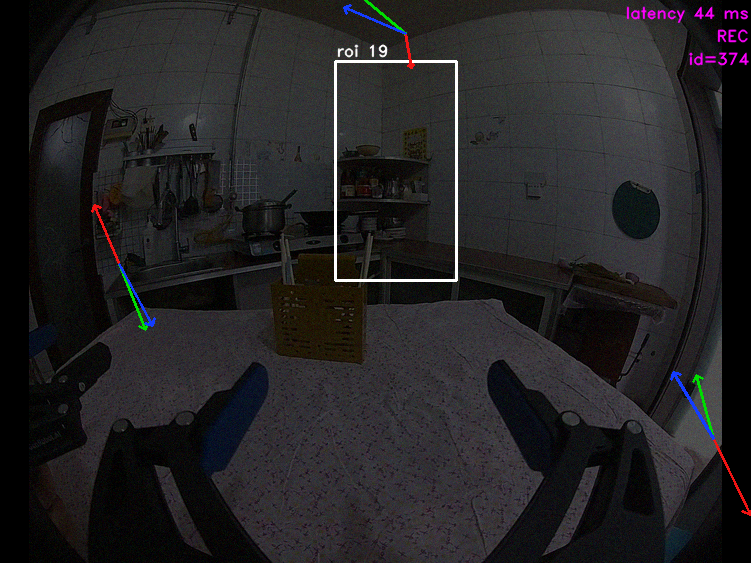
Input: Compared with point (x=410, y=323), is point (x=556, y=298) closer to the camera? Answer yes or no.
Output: No.
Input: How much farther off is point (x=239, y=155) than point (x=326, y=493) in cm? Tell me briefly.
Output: Roughly 122.2 cm.
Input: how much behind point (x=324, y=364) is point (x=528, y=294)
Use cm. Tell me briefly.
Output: Roughly 64.9 cm.
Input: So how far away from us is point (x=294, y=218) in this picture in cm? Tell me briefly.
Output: Approximately 181.6 cm.
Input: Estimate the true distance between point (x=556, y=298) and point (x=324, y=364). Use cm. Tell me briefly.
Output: Roughly 101.6 cm in a straight line.
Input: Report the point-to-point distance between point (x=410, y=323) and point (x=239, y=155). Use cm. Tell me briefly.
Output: About 156.9 cm.
